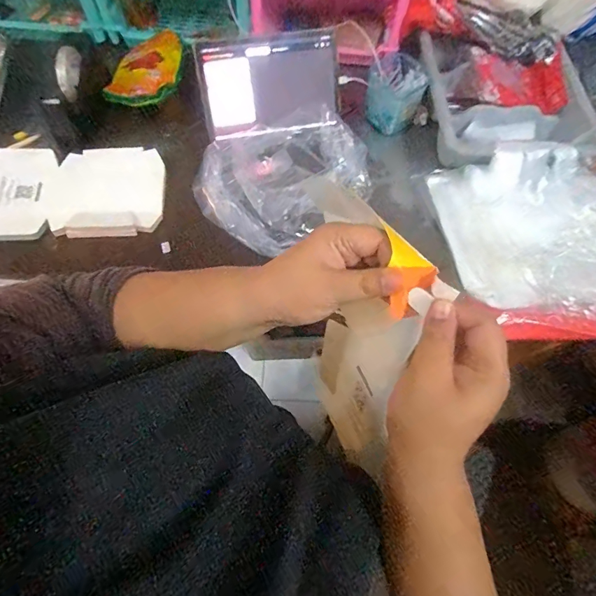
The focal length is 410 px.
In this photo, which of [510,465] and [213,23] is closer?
[510,465]

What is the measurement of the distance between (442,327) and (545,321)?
1.605 feet

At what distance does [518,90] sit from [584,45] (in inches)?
6.54

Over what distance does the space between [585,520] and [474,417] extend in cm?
63.2

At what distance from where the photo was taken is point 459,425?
0.796 feet

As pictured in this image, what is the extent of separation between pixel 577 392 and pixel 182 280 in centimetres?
72.5

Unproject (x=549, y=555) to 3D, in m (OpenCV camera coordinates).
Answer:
(0.434, 0.444, 0.707)

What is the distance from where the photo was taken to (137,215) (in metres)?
0.691

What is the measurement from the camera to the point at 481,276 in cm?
65.2

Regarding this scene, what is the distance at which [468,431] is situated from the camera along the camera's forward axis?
0.244 meters

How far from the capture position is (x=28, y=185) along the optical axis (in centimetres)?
69.8

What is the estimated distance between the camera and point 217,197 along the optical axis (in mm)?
678

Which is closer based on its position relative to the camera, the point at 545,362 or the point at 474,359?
the point at 474,359

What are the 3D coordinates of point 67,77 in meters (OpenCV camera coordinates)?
(-0.406, -0.387, 0.720)

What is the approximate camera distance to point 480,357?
0.241 metres

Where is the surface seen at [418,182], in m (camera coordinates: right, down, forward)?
(0.226, -0.215, 0.766)

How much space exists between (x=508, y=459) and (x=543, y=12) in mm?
902

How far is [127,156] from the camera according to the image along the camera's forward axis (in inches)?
28.76

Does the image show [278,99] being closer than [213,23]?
Yes

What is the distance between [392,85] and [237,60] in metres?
0.298

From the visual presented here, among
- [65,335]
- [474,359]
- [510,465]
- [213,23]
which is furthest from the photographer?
[213,23]

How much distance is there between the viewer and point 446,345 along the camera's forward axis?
24.4 cm

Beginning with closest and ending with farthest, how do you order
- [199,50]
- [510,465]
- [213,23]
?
[199,50]
[510,465]
[213,23]
